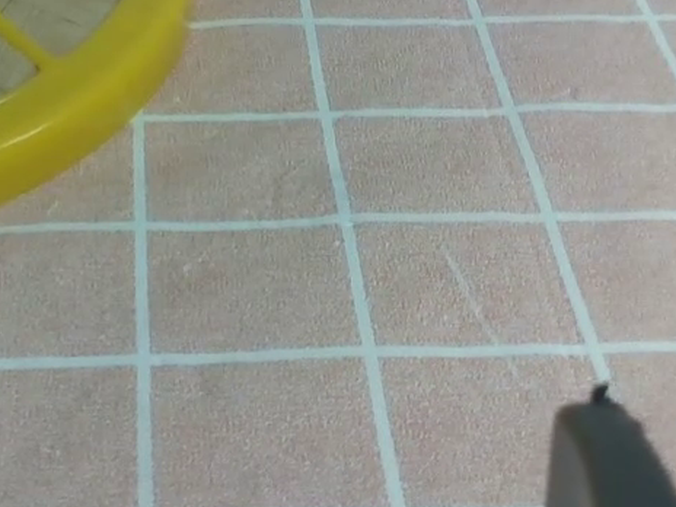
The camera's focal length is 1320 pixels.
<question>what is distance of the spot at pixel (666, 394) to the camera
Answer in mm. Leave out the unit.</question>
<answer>283</answer>
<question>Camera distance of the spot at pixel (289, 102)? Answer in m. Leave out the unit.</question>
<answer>0.339</answer>
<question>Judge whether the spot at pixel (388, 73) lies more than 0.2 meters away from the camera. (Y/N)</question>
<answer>Y</answer>
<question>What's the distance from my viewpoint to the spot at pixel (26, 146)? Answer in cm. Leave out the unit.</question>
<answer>29.8</answer>
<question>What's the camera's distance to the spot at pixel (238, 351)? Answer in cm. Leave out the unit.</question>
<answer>28.0</answer>
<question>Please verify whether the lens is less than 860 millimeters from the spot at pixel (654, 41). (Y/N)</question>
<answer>Y</answer>
